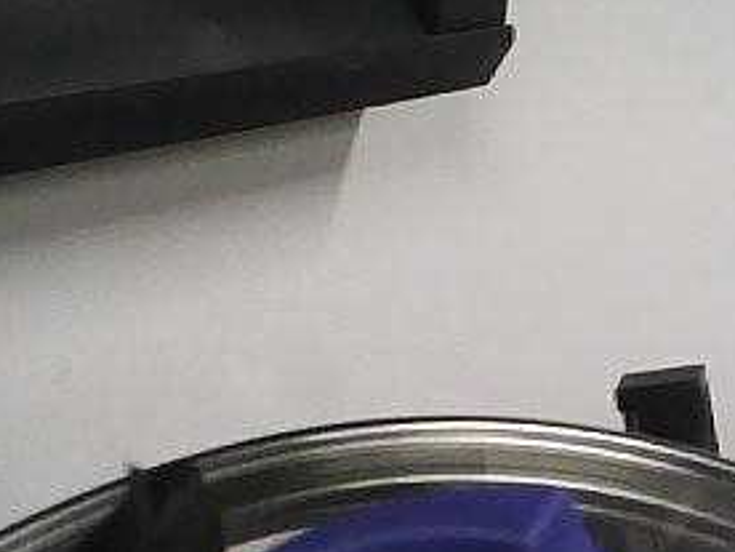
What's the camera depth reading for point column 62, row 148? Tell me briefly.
36.3 centimeters from the camera.
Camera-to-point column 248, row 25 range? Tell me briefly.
Estimated at 39.8 centimeters.
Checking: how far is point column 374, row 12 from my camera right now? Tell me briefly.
Approximately 42.5 centimeters.
